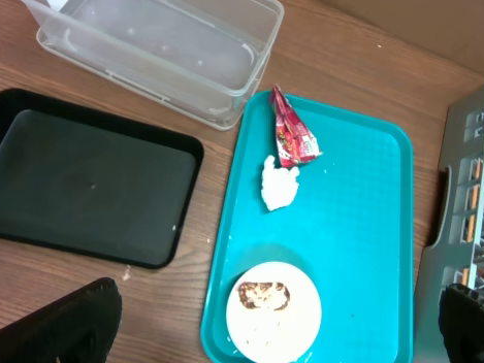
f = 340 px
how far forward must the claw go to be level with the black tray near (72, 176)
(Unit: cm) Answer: 33.0
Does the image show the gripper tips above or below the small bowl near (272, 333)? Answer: above
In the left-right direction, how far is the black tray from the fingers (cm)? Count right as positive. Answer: -28.0
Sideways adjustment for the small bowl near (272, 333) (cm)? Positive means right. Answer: -1.1
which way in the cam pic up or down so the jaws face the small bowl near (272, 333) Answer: down
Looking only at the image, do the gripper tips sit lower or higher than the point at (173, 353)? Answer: higher
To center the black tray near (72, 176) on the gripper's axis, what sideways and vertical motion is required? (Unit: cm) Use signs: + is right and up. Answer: [-28.0, -12.2]
